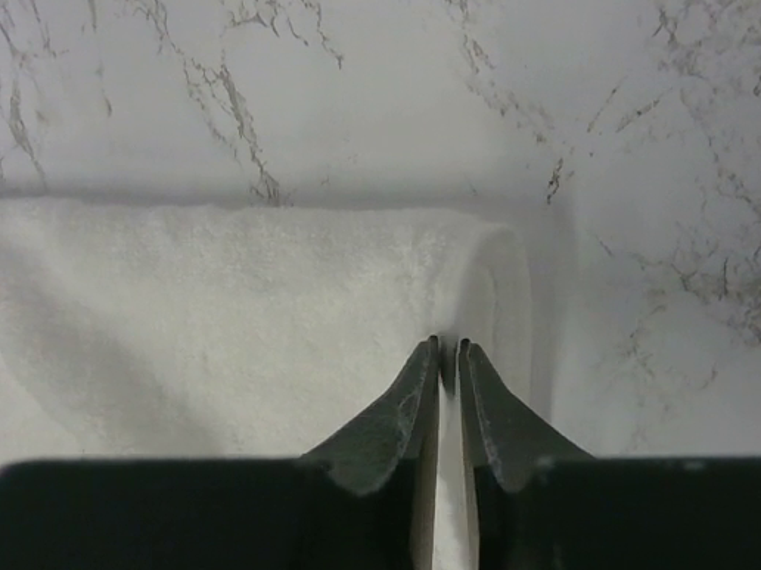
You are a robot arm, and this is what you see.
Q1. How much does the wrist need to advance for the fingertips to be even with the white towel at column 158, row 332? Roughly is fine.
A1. 6 centimetres.

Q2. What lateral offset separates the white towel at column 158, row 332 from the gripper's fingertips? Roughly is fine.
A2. Left: 13 centimetres.

